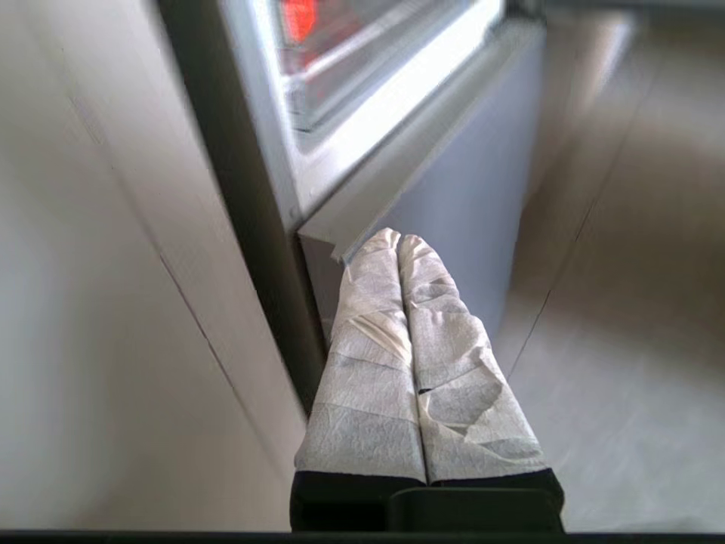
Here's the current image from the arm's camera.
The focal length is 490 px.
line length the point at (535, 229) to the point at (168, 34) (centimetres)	142.5
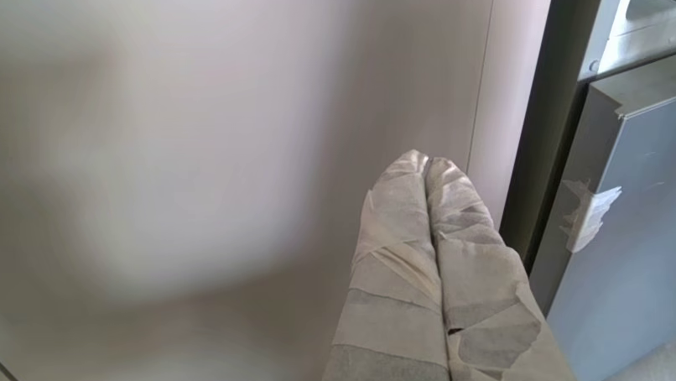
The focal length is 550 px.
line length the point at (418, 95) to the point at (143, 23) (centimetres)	23.3
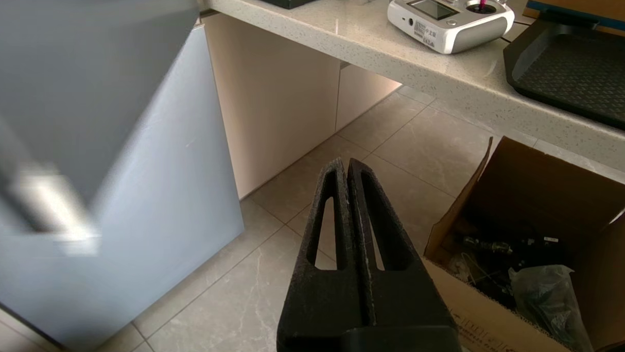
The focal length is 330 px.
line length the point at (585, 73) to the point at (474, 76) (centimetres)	18.7
